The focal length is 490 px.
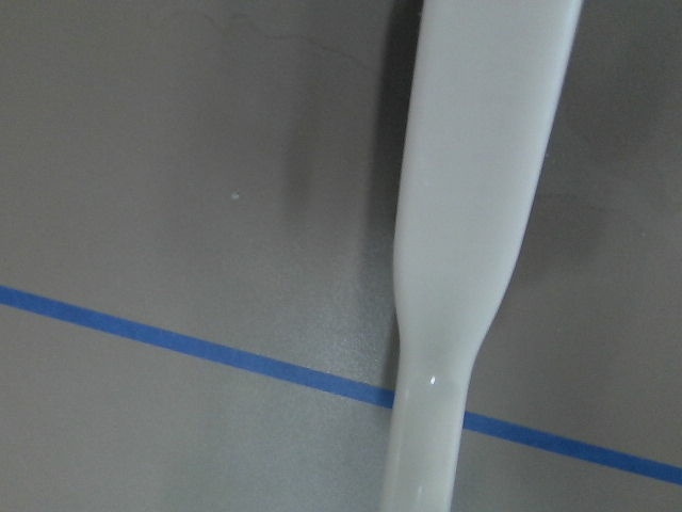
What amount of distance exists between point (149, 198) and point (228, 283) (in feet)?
0.16

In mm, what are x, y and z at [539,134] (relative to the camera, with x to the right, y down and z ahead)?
(55, -33, 137)

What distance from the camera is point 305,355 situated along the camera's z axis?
23.1cm

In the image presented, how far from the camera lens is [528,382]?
0.23 m

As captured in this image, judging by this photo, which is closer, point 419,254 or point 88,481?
point 419,254

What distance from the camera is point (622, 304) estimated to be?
0.681ft

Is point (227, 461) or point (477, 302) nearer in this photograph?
point (477, 302)

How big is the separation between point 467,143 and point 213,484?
227 mm

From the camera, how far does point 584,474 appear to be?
242 millimetres

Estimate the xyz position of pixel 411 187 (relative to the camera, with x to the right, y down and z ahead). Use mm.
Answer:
(21, -20, 147)

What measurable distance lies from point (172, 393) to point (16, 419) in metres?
0.09

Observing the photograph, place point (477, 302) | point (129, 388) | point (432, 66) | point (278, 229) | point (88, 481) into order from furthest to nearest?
point (88, 481) > point (129, 388) > point (278, 229) > point (477, 302) > point (432, 66)

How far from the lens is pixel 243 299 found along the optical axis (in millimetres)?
223

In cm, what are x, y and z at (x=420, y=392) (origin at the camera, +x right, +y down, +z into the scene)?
(2.7, 4.7, 16.9)

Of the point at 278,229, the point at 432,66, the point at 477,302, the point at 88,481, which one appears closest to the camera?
the point at 432,66

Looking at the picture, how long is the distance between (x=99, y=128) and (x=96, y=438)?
0.541ft

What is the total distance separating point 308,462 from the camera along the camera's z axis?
254mm

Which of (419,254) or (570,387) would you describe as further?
(570,387)

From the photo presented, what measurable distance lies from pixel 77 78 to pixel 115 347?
12.3 cm

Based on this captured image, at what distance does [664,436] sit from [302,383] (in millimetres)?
172

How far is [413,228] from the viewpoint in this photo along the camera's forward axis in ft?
0.49

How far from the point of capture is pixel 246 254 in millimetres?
214

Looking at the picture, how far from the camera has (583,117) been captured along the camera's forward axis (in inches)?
7.14
